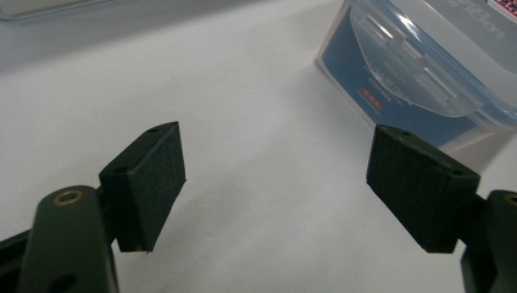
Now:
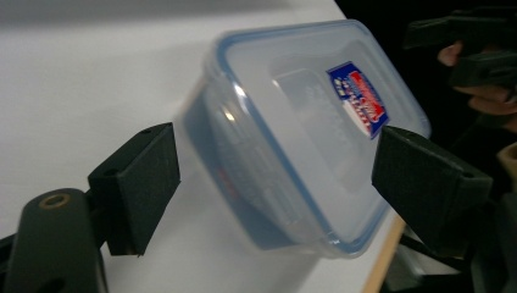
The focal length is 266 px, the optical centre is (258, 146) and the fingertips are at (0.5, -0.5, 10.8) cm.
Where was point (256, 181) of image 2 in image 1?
[408, 73]
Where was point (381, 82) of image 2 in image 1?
out of view
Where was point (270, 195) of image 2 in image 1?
[423, 80]
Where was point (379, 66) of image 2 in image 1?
out of view
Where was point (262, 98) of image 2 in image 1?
out of view
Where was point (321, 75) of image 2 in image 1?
out of view
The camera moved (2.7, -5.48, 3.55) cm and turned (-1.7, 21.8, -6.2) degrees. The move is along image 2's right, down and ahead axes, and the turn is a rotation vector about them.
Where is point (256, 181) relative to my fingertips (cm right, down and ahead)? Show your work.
Same point in image 1: (408, 73)
Lens distortion: small
Without the rotation = (408, 73) rotated by (1.7, -21.8, 6.2) degrees = (301, 84)
Disparity in y = 84 - 181 = -97 px
Pixels from centre = 84 - 146 = -62 px
Depth = (focal length * move down - pixels from centre * move ahead) / disparity = (266 * (-5.48) - (-62) * 3.55) / (-97) = (-1457.68 - (-220.1)) / (-97) = -1237.58 / (-97) = 12.8 cm
Right of the camera = (x - centre x) * depth / focal length = (256 - 258) * 12.8 / 266 = -0.1 cm
Down from the camera = (y - centre y) * depth / focal length = (181 - 146) * 12.8 / 266 = 1.7 cm
Offset = (right, down, depth) - fingertips = (-0.1, 1.7, 12.8) - (0.5, -0.5, 10.8) = (-0.6, 2.2, 2.0) cm
Between the fingers? no
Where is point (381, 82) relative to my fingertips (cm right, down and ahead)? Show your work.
Same point in image 1: out of view, so can't triangulate
Depth by eye ~ 21.0 cm
Right of the camera = (x - centre x) * depth / focal length = (381 - 258) * 21.0 / 266 = 9.7 cm
Down from the camera = (y - centre y) * depth / focal length = (82 - 146) * 21.0 / 266 = -5.1 cm
Offset = (right, down, depth) - fingertips = (9.7, -5.1, 21.0) - (0.5, -0.5, 10.8) = (9.2, -4.6, 10.2) cm
Between the fingers? no
